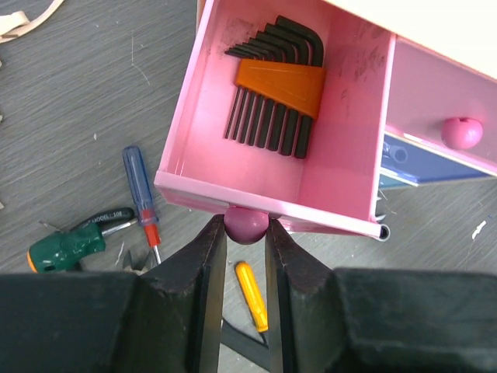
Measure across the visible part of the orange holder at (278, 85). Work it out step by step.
Physical size ≈ 4.9 cm
Edges: (236, 77), (321, 93)
Size in the image = sqrt((321 - 236)^2 + (93 - 77)^2) = 86 px
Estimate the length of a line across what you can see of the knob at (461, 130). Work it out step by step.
Physical size ≈ 1.7 cm
Edges: (461, 118), (461, 149)
Size in the image = 149 - 118 = 31 px
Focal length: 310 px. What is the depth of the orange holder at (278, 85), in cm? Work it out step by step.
Distance = focal length * physical size / size in the image = 310 * 4.9 / 86 = 17.7 cm
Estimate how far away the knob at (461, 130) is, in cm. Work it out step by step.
Distance = focal length * physical size / size in the image = 310 * 1.7 / 31 = 17.0 cm
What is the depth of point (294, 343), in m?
0.07
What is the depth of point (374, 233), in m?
0.11
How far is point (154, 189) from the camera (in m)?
0.32
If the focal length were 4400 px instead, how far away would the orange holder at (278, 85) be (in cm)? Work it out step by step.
Distance = focal length * physical size / size in the image = 4400 * 4.9 / 86 = 250.7 cm
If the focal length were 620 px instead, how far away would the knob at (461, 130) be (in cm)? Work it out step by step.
Distance = focal length * physical size / size in the image = 620 * 1.7 / 31 = 34.0 cm
